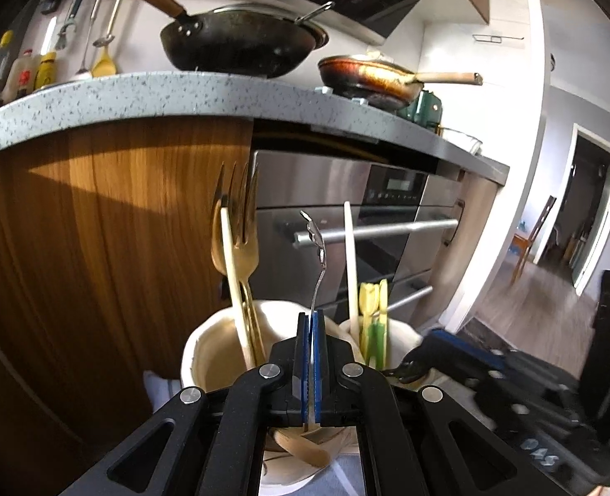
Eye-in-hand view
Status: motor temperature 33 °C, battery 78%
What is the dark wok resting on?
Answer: The dark wok is on the stove, above the speckled grey counter.
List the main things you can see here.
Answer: I can see pans, a speckled counter, an oven, pale containers holding forks and other utensils, a wooden chair, a doorway and a black gripper.
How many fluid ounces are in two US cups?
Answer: 16 fluid ounces
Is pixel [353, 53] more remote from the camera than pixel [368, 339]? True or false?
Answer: true
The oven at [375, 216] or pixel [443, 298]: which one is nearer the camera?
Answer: oven at [375, 216]
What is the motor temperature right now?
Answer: The motor temperature is 33 °C.
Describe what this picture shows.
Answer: A black gripper is reaching toward utensils standing in pale containers in a kitchen, with an oven and a counter with pans behind them.
